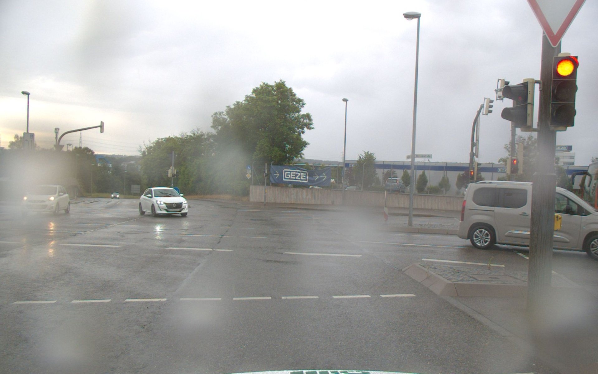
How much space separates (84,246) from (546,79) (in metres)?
11.2

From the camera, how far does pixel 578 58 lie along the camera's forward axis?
605 cm

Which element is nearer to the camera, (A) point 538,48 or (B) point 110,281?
(A) point 538,48

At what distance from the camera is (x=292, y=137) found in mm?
47653

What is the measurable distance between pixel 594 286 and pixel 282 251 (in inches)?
248

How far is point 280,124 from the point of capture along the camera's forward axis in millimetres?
47905

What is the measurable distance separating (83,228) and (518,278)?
608 inches

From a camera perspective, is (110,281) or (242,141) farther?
(242,141)

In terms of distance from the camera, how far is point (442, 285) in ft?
25.1

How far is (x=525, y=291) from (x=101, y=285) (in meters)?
6.31

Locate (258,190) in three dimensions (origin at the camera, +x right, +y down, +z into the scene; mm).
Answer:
(-4164, 565, 46210)

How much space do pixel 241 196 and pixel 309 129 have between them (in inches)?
410

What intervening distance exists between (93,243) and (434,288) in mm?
9718

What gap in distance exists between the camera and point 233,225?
787 inches

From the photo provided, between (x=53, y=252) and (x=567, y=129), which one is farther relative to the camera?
(x=53, y=252)

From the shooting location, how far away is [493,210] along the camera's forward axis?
1358 cm

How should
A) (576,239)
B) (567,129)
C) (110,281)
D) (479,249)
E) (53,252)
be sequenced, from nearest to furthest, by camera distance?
(567,129) < (110,281) < (53,252) < (576,239) < (479,249)

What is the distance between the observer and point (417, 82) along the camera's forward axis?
1984cm

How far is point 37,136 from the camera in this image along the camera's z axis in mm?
38153

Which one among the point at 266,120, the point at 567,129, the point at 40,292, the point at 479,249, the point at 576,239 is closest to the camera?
the point at 567,129

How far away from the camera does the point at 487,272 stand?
8598 mm

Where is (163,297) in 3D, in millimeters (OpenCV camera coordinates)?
(-1960, 1508, 6997)

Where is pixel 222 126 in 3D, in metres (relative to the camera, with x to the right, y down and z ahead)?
(-9.61, -6.51, 59.28)
